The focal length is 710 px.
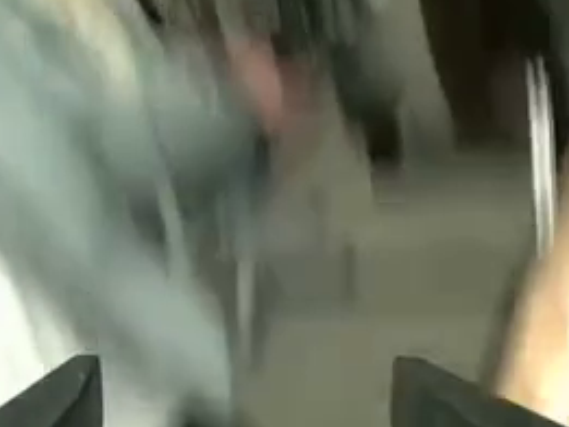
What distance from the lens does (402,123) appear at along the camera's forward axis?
1.07 meters

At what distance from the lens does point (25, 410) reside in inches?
3.12

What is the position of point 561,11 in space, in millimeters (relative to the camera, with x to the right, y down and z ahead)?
(295, -216, 824)

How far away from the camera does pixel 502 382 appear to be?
67.7 cm

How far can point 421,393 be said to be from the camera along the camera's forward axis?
0.321 feet

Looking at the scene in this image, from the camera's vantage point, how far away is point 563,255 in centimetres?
77.4

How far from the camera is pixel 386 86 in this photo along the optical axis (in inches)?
40.21

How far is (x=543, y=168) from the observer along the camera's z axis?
87.3 cm

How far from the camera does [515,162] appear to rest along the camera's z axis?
97.7 cm

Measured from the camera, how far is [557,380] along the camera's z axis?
0.64m
